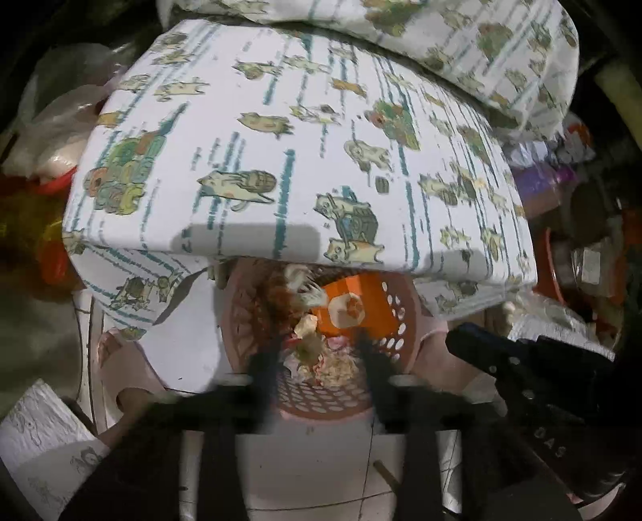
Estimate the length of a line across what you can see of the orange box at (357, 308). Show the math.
Physical span: about 10.2 cm
Edges: (317, 320), (386, 301)
Apparent span = sqrt((386 - 317)^2 + (320 - 301)^2) = 72 px
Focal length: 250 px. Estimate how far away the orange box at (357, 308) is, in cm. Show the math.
Distance from the camera = focal length * physical span / apparent span = 250 * 10.2 / 72 = 35.4 cm
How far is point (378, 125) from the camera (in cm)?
21.4
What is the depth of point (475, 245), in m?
0.216
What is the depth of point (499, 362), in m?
0.105
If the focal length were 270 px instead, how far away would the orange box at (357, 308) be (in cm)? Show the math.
Distance from the camera = focal length * physical span / apparent span = 270 * 10.2 / 72 = 38.2 cm
